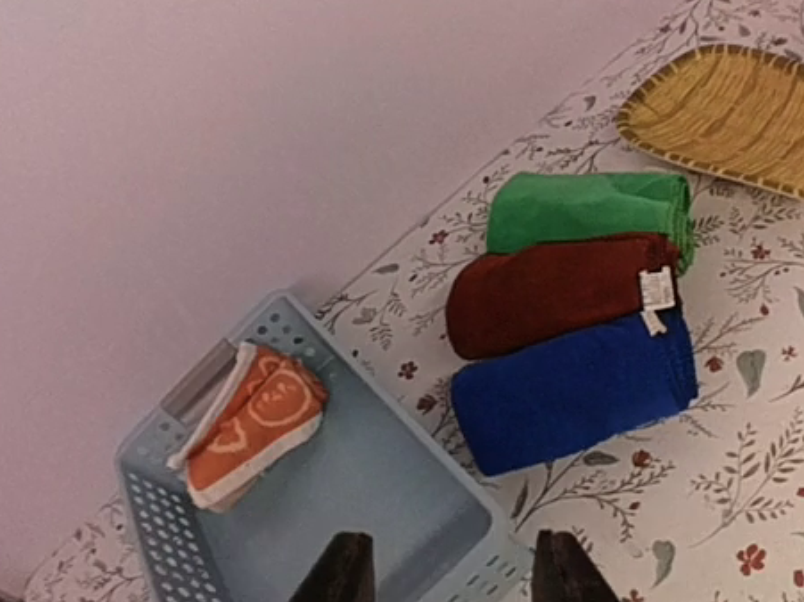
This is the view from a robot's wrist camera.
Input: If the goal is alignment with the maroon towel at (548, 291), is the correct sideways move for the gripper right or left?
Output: Right.
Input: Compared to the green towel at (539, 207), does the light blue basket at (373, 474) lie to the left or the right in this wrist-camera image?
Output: Left.
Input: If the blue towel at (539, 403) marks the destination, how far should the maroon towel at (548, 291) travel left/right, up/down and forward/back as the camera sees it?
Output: Left: 1 cm, then down: 6 cm, then back: 4 cm.
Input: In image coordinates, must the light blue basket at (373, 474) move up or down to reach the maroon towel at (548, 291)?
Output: Up.
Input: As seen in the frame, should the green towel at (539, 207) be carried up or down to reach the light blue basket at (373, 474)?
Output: Down.
